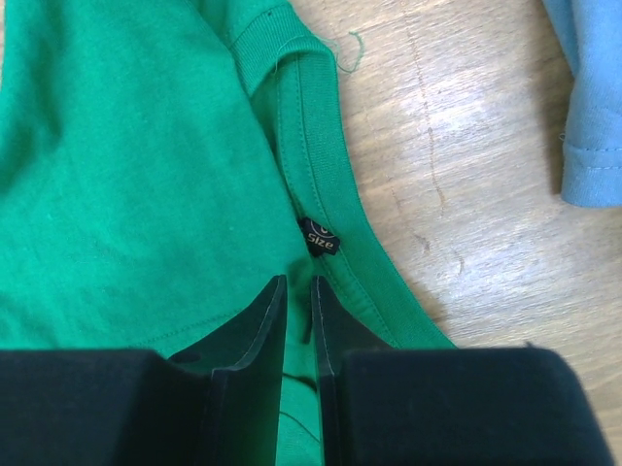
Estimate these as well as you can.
Projected onto the approach axis, the distance from the fingertips to the green cloth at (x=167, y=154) comes to 3.9 centimetres.
Relative to the jaws, the side-to-side position of the green cloth is 5.1 centimetres to the left.
